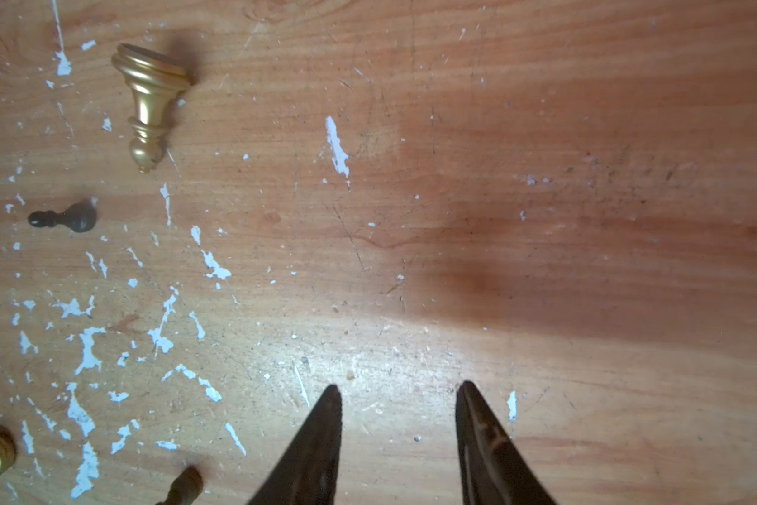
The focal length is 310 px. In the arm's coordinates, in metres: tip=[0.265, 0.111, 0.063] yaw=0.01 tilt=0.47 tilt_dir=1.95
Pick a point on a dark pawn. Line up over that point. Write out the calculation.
Dark pawn: pixel (65, 218)
Going straight down, the gripper lands at: (423, 336)
Error right in the image ≈ -0.198 m
Error up in the image ≈ 0.051 m
Image right, in the arm's axes = (cos(yaw), sin(yaw)) = (cos(0.01), sin(0.01)) = (1.000, 0.010)
Image up, in the arm's axes = (-sin(yaw), cos(yaw)) = (-0.010, 1.000)
Move = error right × image right + error up × image up = -0.198 × (1.000, 0.010) + 0.051 × (-0.010, 1.000) = (-0.199, 0.049) m
Target = tip + move = (0.265, 0.111) + (-0.199, 0.049) = (0.066, 0.160) m
Distance to move = √((-0.199)² + 0.049²) = 0.205 m
Lined up before moving (within 0.02 m)? 0.205 ≥ 0.02, so no
